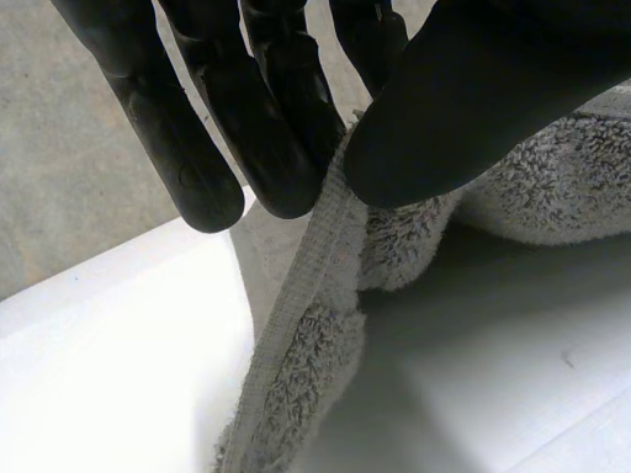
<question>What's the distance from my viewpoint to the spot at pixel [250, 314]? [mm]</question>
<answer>321</answer>
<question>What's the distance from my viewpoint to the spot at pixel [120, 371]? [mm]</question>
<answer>324</answer>
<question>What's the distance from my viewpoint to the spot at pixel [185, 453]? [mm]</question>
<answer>230</answer>
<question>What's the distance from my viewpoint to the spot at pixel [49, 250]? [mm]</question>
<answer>607</answer>
